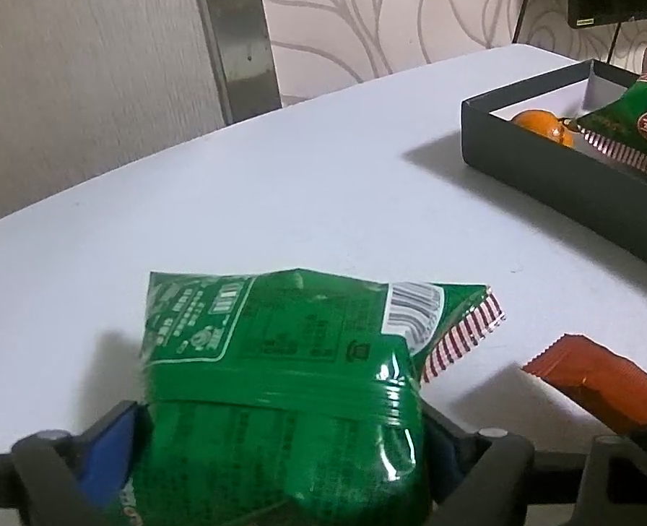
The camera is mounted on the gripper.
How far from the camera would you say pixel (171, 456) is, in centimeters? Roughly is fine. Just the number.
12
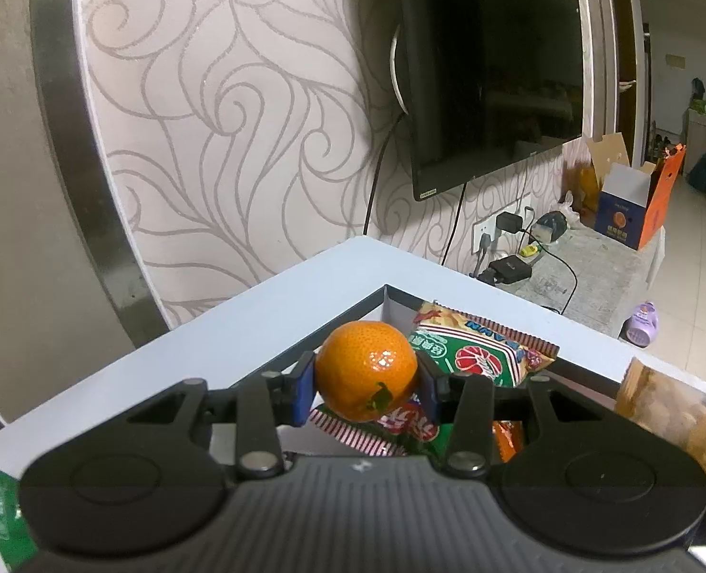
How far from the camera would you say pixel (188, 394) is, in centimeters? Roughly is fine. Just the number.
9
